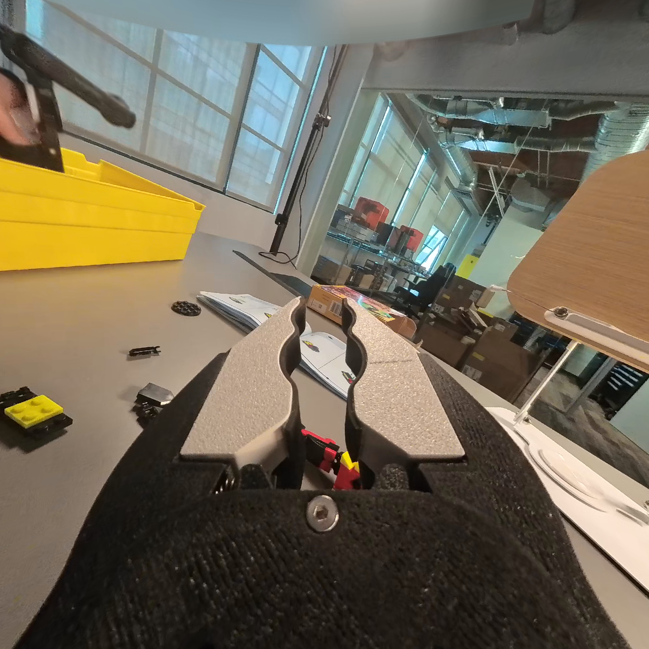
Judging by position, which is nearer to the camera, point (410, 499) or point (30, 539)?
point (410, 499)

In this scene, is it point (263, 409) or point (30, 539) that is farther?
point (30, 539)

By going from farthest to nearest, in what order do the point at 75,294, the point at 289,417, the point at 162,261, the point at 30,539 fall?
the point at 162,261
the point at 75,294
the point at 30,539
the point at 289,417

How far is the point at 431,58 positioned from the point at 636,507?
12.088ft

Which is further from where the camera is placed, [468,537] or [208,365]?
[208,365]

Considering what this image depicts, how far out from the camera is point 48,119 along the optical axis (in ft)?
1.030

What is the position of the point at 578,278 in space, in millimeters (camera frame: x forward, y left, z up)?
(320, -299, 55)

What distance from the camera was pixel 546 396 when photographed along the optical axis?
11.416 ft

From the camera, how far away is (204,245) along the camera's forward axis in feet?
2.130

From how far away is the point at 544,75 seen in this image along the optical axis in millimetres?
2128

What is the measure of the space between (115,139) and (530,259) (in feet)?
9.941

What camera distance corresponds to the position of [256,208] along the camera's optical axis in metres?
3.323

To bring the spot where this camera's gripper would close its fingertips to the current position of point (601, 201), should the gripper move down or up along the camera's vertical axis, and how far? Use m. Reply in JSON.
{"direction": "up", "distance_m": 0.135}

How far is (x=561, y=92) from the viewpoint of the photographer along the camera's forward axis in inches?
81.62

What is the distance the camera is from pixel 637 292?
11.24 inches

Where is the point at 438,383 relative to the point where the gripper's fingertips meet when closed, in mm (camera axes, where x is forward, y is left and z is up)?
(-70, -35, -32)

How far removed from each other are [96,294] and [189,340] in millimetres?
113

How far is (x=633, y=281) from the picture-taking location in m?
0.290

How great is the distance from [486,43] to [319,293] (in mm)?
3310

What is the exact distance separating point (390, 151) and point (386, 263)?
5.943 ft

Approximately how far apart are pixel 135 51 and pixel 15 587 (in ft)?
10.466

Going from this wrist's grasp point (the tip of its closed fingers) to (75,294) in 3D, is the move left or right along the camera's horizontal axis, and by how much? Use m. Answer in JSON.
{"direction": "left", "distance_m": 0.247}

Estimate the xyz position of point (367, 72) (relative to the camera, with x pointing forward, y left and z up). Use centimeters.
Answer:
(304.3, -47.8, 281.3)

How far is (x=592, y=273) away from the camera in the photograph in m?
0.313

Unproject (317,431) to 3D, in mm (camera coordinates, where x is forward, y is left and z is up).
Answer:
(229, 6, -90)

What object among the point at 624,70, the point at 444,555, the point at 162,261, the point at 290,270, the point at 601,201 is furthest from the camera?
the point at 624,70

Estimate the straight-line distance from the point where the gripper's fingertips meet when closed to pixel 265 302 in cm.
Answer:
30.5
